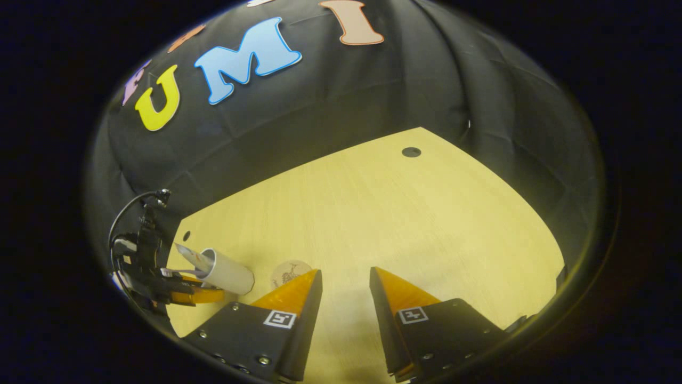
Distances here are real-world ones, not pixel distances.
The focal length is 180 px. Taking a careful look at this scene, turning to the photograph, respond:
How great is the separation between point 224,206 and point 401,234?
59.7cm

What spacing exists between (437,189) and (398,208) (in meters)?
0.101

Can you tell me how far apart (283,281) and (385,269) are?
0.179 metres

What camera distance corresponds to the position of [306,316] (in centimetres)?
7.5

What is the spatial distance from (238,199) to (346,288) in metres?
0.510

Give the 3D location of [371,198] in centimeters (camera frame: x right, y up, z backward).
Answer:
(6.4, -0.5, -35.9)

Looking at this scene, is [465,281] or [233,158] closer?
[465,281]

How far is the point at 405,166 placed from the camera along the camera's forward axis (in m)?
0.406

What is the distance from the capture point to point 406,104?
50.3 centimetres

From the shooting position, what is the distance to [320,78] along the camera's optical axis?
1.319 ft

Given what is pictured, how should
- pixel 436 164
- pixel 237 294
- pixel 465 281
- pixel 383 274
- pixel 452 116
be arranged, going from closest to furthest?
pixel 383 274 < pixel 465 281 < pixel 237 294 < pixel 436 164 < pixel 452 116

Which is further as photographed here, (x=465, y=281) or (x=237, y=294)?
(x=237, y=294)

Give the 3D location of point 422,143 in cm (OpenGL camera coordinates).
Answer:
(25.1, 18.6, -46.4)

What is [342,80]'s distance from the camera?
1.373ft

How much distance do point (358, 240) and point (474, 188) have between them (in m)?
0.278

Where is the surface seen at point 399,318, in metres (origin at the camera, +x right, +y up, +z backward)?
(0.030, -0.072, -0.063)

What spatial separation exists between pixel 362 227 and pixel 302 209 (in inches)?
6.19

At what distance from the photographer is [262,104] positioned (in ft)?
1.399

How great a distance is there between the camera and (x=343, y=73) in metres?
0.400

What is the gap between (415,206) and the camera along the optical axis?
0.309 meters

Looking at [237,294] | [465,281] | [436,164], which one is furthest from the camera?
[436,164]

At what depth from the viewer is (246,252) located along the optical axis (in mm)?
333

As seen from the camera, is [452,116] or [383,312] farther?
[452,116]
